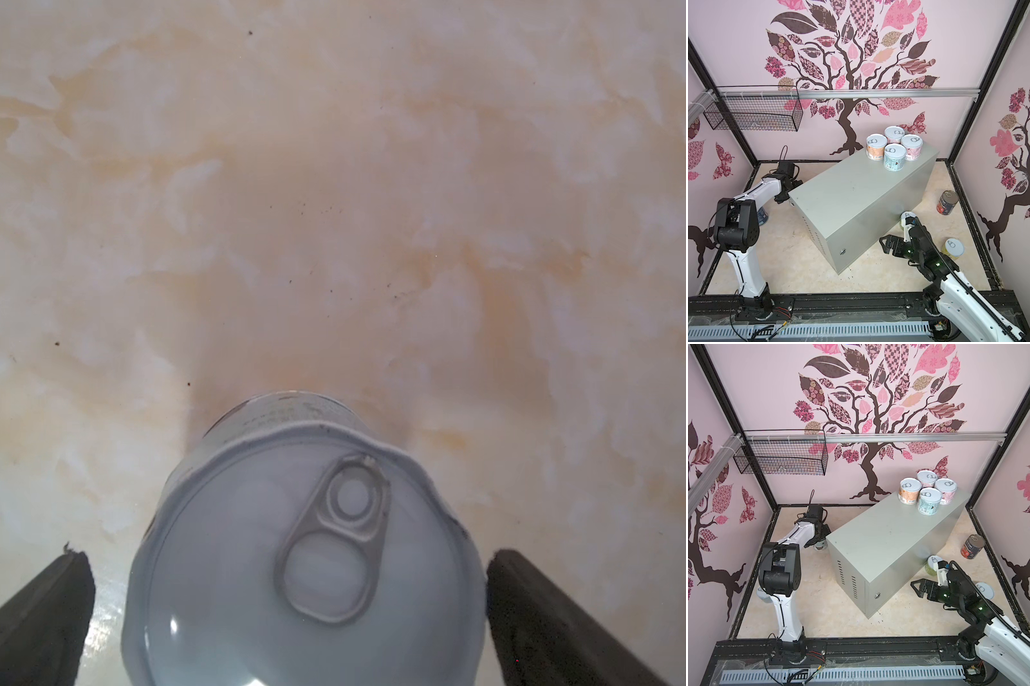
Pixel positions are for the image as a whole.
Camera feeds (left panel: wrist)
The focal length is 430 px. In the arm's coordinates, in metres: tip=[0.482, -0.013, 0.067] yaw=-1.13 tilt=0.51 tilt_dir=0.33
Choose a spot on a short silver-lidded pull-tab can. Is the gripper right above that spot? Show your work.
Short silver-lidded pull-tab can: pixel (305, 589)
Going straight down, the gripper lands at: (281, 583)
Gap right in the picture ≈ 0.005 m
Gap up in the picture ≈ 0.002 m
Picture right, in the arm's axes = (cos(yaw), sin(yaw)) = (cos(-1.13), sin(-1.13)) = (0.427, -0.904)
Picture up, in the arm's axes = (-sin(yaw), cos(yaw)) = (0.904, 0.427)
Move = gap right × picture right + gap up × picture up = 0.005 × (0.427, -0.904) + 0.002 × (0.904, 0.427) = (0.004, -0.004) m
New position = tip + move = (0.482, -0.013) + (0.004, -0.004) = (0.486, -0.017) m
Length of the move = √(0.004² + (-0.004)²) = 0.006 m
Lined up (within 0.02 m)? 0.006 < 0.02, so yes
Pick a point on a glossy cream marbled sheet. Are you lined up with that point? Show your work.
Glossy cream marbled sheet: pixel (327, 200)
Going straight down, the gripper lands at: (281, 583)
Gap right in the picture ≈ 0.020 m
Gap up in the picture ≈ 0.096 m
Picture right, in the arm's axes = (cos(yaw), sin(yaw)) = (cos(-1.13), sin(-1.13)) = (0.427, -0.904)
Picture up, in the arm's axes = (-sin(yaw), cos(yaw)) = (0.904, 0.427)
Move = gap right × picture right + gap up × picture up = 0.020 × (0.427, -0.904) + 0.096 × (0.904, 0.427) = (0.095, 0.023) m
New position = tip + move = (0.482, -0.013) + (0.095, 0.023) = (0.577, 0.010) m
Length of the move = √(0.095² + 0.023²) = 0.098 m
Lined up (within 0.02 m)? 0.098 ≥ 0.02, so no
